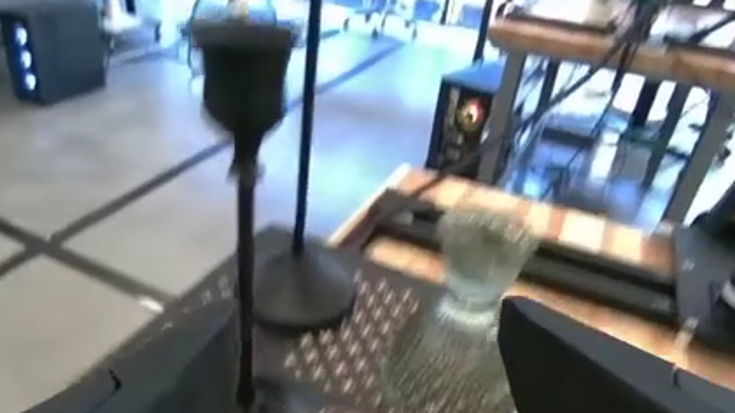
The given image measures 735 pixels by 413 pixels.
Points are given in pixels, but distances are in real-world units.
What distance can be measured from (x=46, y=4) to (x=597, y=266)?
3.142m

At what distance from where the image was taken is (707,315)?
550 mm

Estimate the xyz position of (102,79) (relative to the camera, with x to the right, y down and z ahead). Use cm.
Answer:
(-157.5, -75.3, 326.6)

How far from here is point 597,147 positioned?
289.4 centimetres

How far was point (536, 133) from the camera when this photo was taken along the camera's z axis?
2809 millimetres

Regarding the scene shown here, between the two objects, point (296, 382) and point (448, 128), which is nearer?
point (296, 382)

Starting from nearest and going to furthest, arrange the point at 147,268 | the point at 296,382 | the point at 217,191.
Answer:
the point at 296,382 → the point at 147,268 → the point at 217,191

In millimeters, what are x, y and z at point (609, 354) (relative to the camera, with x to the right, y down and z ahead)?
(34, 21, 82)

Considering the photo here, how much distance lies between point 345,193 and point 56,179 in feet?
4.122

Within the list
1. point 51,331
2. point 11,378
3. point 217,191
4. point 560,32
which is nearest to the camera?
point 11,378

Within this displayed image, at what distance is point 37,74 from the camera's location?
287.9cm

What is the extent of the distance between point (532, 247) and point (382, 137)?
2.887 meters

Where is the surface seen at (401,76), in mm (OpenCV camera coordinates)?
(232, -925, 4110)

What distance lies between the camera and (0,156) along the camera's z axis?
246.5cm

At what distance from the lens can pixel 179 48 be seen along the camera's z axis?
4.003m

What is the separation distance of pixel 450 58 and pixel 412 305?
14.738 ft

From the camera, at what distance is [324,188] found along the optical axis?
2529 millimetres

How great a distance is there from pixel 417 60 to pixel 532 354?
15.053 ft

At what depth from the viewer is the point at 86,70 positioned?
123.67 inches

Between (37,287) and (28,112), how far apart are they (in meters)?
1.573

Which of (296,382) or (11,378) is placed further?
(11,378)

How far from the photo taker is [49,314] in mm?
1644

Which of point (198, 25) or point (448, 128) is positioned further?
point (448, 128)
